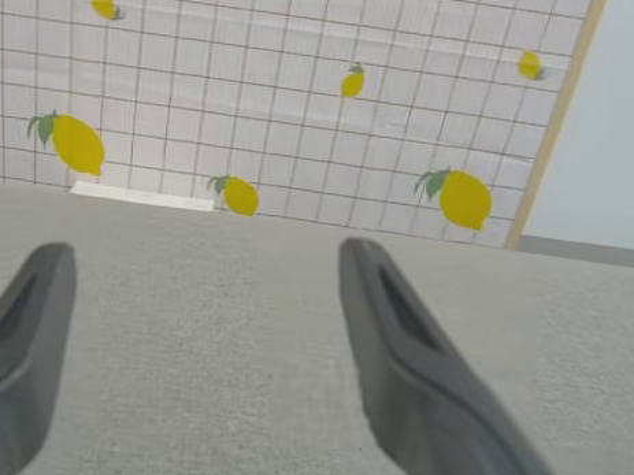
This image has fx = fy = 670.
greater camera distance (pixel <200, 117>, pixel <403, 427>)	Pixel <200, 117>.
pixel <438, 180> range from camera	106 cm.
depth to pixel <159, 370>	33 cm.
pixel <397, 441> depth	10 cm.
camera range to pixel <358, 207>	107 cm.
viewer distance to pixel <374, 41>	96 cm.
